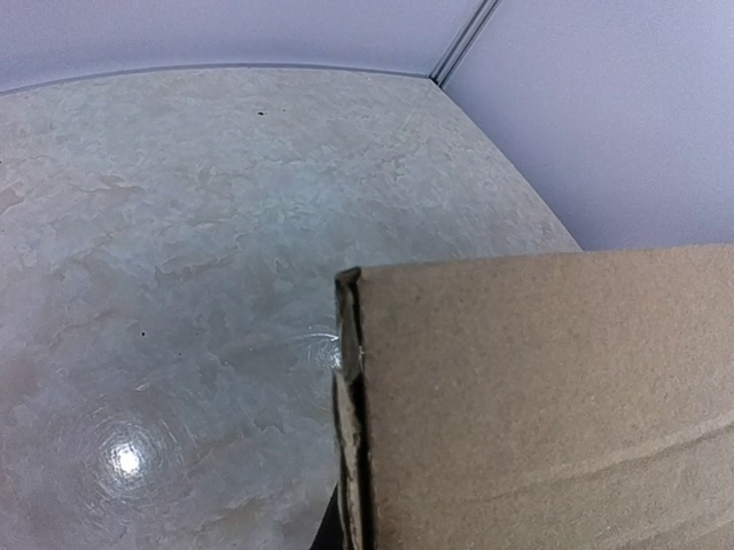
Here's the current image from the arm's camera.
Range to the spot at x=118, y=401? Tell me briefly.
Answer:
Measured from the camera, the spot at x=118, y=401 is 238 millimeters away.
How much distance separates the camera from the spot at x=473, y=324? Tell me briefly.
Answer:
From where the picture was taken, the spot at x=473, y=324 is about 54 millimeters away.
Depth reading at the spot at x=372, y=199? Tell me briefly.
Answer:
The distance from the camera to the spot at x=372, y=199 is 473 millimeters.
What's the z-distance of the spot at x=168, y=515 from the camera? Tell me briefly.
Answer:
The camera sees the spot at x=168, y=515 at a depth of 211 millimeters.
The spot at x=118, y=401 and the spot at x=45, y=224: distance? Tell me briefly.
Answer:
The spot at x=118, y=401 and the spot at x=45, y=224 are 177 millimeters apart.
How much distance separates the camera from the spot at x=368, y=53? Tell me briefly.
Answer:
In camera coordinates, the spot at x=368, y=53 has a depth of 690 millimeters.
